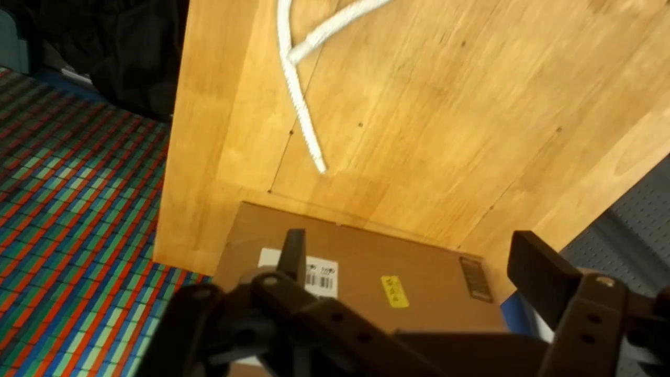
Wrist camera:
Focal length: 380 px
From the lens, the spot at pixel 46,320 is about 739 millimeters away.
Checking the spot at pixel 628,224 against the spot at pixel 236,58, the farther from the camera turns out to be the spot at pixel 628,224.
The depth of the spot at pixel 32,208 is 897 millimeters.
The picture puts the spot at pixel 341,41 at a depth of 416 millimeters.
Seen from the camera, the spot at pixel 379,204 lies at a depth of 561 millimeters.
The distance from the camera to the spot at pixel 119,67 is 1262 millimeters.
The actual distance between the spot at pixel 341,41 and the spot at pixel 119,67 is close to 1135 millimeters.
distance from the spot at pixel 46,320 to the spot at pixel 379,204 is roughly 684 millimeters
